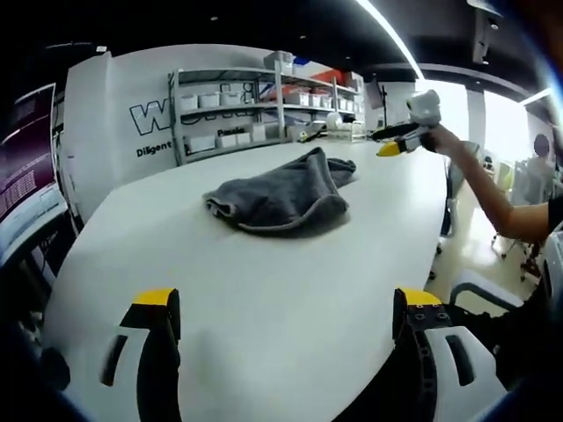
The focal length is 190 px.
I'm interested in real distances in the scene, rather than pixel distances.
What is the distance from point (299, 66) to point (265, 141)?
161.4 centimetres

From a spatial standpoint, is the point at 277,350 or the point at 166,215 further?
the point at 166,215

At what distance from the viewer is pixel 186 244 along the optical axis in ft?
0.763

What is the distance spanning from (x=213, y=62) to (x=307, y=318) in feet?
11.059

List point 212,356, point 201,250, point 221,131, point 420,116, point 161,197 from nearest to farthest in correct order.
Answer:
1. point 212,356
2. point 201,250
3. point 420,116
4. point 161,197
5. point 221,131

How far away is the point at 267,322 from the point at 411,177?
0.548m

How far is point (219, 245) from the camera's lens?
0.755ft

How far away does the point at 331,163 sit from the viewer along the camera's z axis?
0.436m

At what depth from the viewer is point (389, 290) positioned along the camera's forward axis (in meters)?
0.142

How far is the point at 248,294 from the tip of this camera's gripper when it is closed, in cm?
5.2

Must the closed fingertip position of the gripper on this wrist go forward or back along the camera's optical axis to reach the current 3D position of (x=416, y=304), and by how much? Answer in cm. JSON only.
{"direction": "back", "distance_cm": 5.1}

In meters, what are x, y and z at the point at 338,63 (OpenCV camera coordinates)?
(1.368, -3.819, 3.595)

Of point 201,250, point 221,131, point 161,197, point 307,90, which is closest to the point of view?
point 201,250

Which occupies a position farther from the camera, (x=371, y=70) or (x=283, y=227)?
(x=371, y=70)

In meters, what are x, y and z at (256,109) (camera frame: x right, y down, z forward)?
(-0.508, -1.756, 2.881)

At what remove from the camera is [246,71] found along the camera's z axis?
6.883ft

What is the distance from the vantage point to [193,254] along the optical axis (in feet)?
0.695

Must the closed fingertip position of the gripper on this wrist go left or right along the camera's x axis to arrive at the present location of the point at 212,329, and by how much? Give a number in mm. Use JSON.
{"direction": "left", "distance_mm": 57}

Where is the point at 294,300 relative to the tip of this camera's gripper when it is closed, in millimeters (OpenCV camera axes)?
(10, 27, 24)

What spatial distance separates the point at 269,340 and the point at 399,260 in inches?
6.21

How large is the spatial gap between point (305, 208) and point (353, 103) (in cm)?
457.2

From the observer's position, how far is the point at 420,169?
55.8 cm

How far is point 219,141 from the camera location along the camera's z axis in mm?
2394

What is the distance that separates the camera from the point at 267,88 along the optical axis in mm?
2894

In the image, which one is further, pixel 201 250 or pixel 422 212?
pixel 422 212

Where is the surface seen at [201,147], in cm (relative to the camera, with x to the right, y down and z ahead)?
(-113.3, -85.5, 224.3)

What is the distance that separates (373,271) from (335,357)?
0.328 feet
